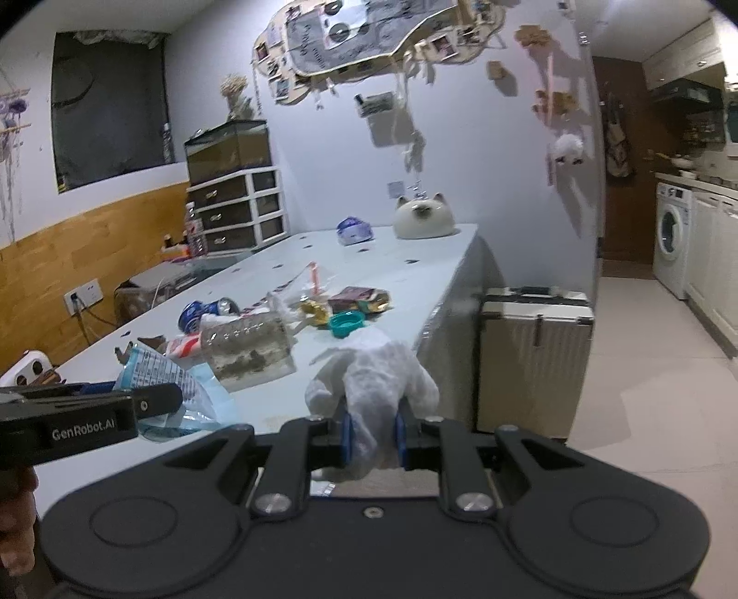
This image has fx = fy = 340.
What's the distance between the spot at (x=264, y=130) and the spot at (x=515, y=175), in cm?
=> roughly 94.0 cm
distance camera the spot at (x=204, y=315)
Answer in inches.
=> roughly 19.0 in
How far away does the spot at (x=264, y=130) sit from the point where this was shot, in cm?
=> roughly 114.8 cm
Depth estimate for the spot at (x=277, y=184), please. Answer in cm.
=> roughly 124.1 cm
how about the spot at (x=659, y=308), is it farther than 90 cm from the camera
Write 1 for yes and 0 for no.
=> 1
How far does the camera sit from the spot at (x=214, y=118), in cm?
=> roughly 121.6 cm
